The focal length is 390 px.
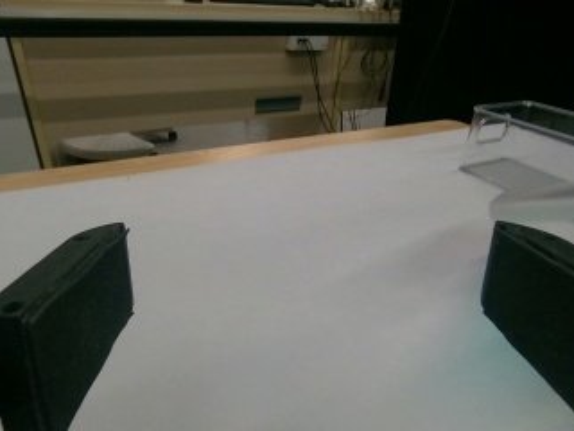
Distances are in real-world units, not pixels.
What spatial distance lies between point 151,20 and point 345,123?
1.032 metres

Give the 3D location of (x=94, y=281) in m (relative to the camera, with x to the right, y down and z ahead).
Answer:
(-0.038, 0.013, 0.075)

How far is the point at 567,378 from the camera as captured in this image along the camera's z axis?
78 mm

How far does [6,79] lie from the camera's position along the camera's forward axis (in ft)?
3.641

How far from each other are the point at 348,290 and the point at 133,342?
0.461 feet

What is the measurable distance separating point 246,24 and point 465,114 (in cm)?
77.3

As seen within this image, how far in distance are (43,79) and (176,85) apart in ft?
1.384

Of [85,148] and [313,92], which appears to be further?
[313,92]

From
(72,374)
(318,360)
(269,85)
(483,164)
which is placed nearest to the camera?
(72,374)

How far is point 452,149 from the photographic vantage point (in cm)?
53.5

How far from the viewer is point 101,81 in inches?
49.31

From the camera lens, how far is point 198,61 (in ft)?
4.508

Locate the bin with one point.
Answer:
(549, 126)

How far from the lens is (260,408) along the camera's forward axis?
0.186 metres

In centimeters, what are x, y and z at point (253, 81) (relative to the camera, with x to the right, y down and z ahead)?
(-13.1, -52.2, 151.5)

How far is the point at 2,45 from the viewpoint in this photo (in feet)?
3.514

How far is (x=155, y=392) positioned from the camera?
18.8 centimetres

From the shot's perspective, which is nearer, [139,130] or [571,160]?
[571,160]
